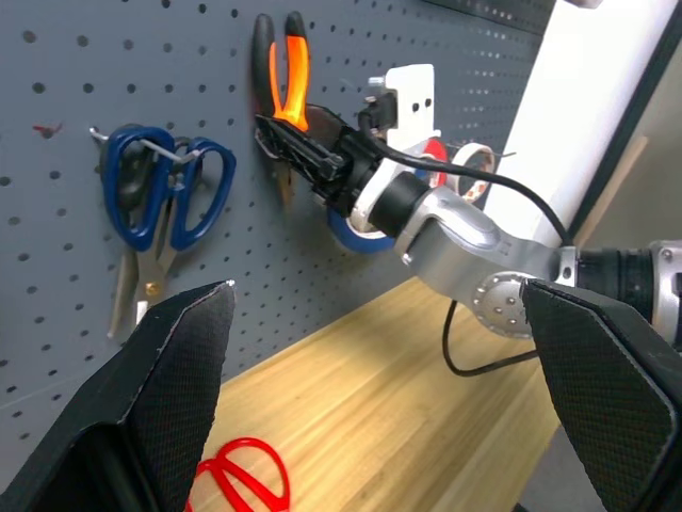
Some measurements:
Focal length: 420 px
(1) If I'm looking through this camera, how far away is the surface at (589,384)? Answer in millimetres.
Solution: Roughly 76 millimetres from the viewpoint.
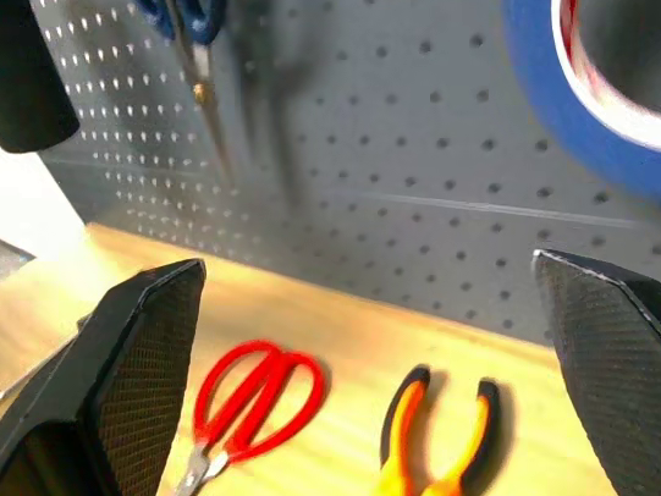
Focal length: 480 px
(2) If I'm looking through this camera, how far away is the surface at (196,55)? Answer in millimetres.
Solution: Roughly 287 millimetres from the viewpoint.
